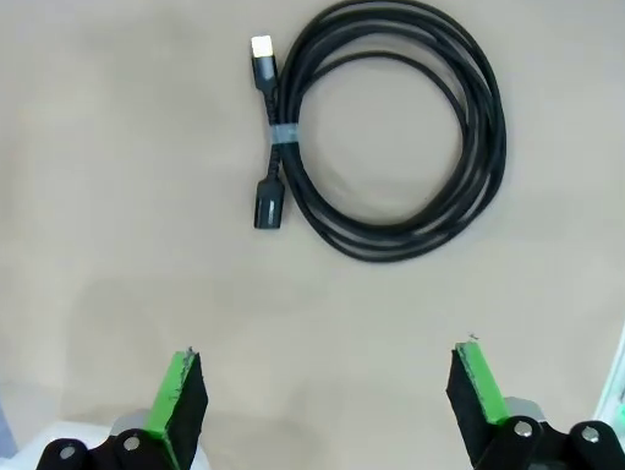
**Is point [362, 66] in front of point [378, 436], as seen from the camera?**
yes

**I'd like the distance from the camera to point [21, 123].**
287 millimetres

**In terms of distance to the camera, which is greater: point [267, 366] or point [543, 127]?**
point [267, 366]

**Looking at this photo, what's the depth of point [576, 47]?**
247 millimetres

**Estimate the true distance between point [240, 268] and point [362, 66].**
158 millimetres

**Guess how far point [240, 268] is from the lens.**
306 millimetres

